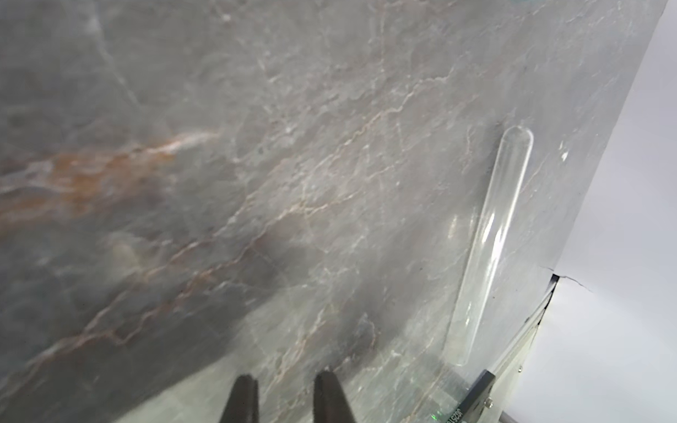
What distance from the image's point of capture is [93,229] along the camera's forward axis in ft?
0.201

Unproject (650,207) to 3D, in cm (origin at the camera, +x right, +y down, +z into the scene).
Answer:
(36.0, -0.8, 50.9)

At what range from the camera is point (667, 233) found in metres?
0.510

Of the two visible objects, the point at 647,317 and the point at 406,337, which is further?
the point at 647,317

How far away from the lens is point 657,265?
0.529 metres

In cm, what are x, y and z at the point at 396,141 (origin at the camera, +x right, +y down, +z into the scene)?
(1.8, -2.2, 12.8)

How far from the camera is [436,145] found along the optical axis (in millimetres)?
151

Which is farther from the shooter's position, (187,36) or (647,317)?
(647,317)

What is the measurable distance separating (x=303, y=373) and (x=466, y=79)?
0.120 metres

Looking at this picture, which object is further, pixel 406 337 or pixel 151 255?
pixel 406 337

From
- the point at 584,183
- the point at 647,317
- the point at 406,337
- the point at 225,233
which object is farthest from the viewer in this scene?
the point at 647,317

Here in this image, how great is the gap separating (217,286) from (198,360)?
21mm

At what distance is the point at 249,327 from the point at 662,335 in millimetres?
632

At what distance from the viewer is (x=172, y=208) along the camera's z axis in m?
0.072

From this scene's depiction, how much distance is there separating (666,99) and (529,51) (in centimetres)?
37.6

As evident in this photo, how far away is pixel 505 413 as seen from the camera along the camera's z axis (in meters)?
0.750

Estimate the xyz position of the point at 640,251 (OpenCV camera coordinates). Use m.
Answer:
(0.363, 0.043, 0.533)

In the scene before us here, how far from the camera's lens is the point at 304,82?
0.286 ft

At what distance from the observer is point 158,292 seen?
7.7 cm

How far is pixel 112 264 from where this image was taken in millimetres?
67

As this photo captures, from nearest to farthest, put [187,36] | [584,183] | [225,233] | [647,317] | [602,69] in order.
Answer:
1. [187,36]
2. [225,233]
3. [602,69]
4. [584,183]
5. [647,317]

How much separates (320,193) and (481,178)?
122 mm

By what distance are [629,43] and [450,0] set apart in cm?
32.0
